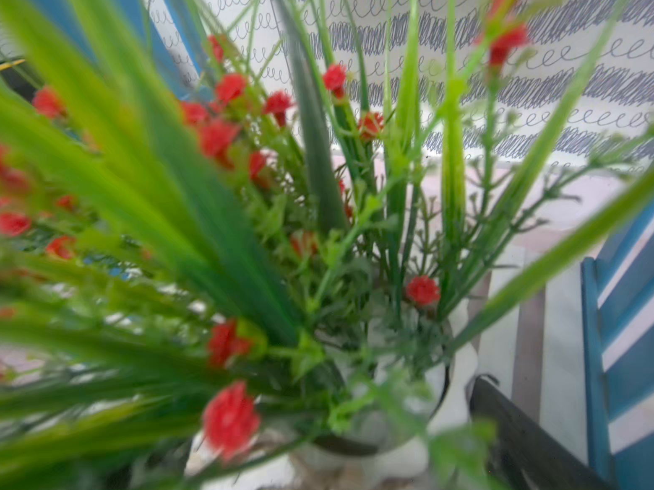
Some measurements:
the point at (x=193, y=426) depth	6.9 centimeters
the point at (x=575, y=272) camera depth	19.0 centimeters
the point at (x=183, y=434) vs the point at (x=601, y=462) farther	the point at (x=601, y=462)
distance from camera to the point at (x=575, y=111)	26.8 centimeters
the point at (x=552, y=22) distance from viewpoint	23.4 centimeters
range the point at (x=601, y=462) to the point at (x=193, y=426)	17.7 centimeters
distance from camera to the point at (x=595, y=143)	27.8 centimeters
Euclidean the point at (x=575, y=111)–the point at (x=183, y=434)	37.7 centimeters
